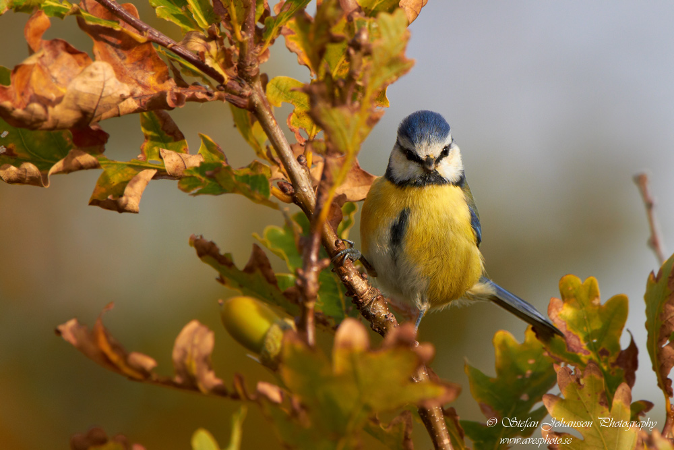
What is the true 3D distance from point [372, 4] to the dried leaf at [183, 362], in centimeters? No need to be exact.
19cm.

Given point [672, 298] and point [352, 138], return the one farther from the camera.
Point [672, 298].

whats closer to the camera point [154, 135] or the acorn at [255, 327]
The acorn at [255, 327].

